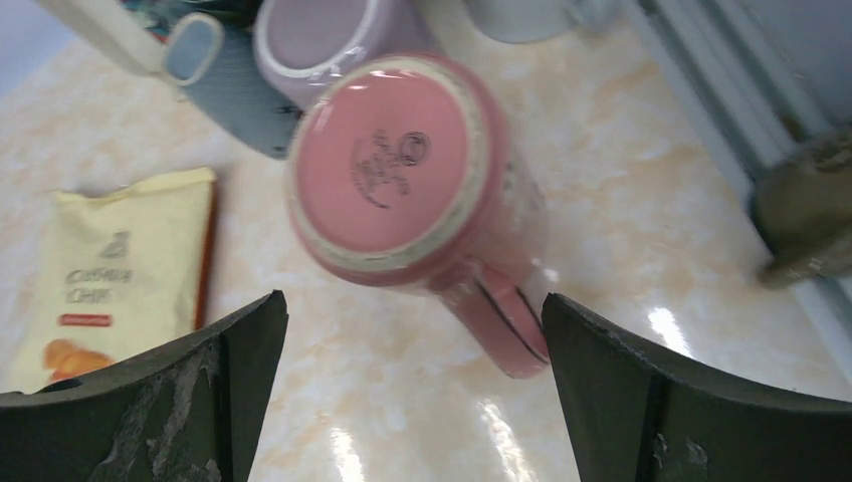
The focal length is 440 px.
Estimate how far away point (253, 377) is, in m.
0.12
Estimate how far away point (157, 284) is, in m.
0.31
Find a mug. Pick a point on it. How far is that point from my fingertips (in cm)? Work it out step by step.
Where the fingertips would meet: at (414, 304), depth ≈ 14.9 cm
Mug: at (418, 218), depth ≈ 13.7 cm
Forward = object depth - fingertip depth = 13.7 - 14.9 = -1.2 cm
Right of the fingertips ≈ 0.2 cm
Down from the fingertips ≈ -2.8 cm
Total distance = sqrt(forward^2 + right^2 + down^2) = sqrt((-1.2)^2 + 0.2^2 + (-2.8)^2) = 3.1 cm
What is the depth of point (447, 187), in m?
0.14
